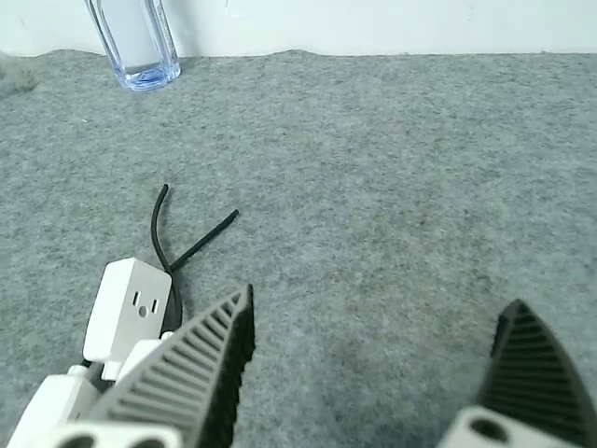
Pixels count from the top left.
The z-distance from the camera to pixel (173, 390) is 0.085 m.
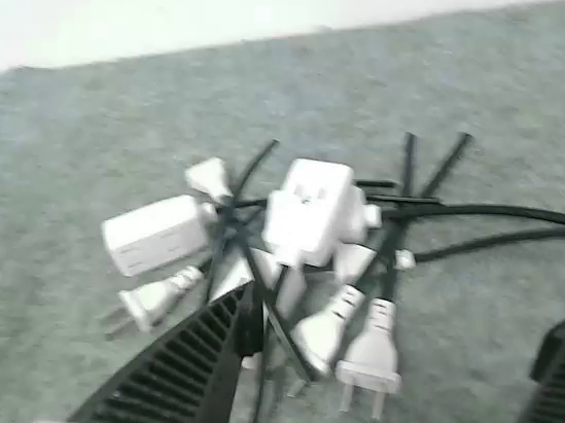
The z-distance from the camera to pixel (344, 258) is 0.230 m.
